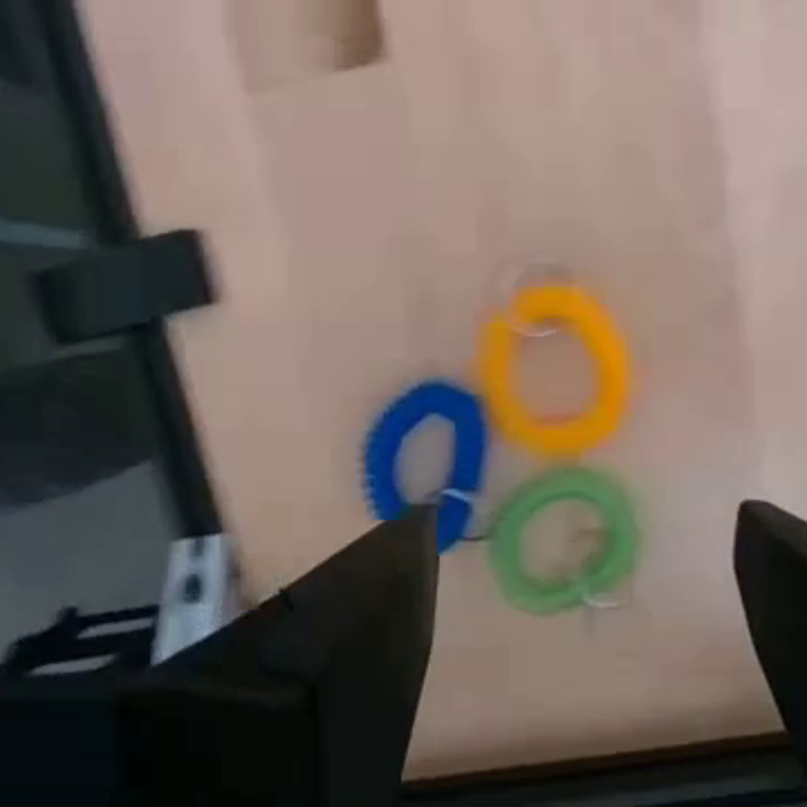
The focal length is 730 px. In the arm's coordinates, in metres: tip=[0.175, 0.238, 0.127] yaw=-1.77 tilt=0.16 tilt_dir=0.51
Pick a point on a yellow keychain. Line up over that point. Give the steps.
Yellow keychain: at (557, 438)
Spot straight below the gripper: (588, 374)
Offset right in the image ≈ -0.009 m
Offset up in the image ≈ -0.021 m
Image right, in the arm's axes = (cos(yaw), sin(yaw)) = (cos(-1.77), sin(-1.77)) = (-0.198, -0.980)
Image up, in the arm's axes = (-sin(yaw), cos(yaw)) = (0.980, -0.198)
Move = offset right × image right + offset up × image up = -0.009 × (-0.198, -0.980) + (-0.021) × (0.980, -0.198) = (-0.019, 0.013) m
New position = tip + move = (0.175, 0.238) + (-0.019, 0.013) = (0.156, 0.251) m
Length of the move = √((-0.019)² + 0.013²) = 0.023 m
Lined up before moving (within 0.02 m)? 0.023 ≥ 0.02, so no
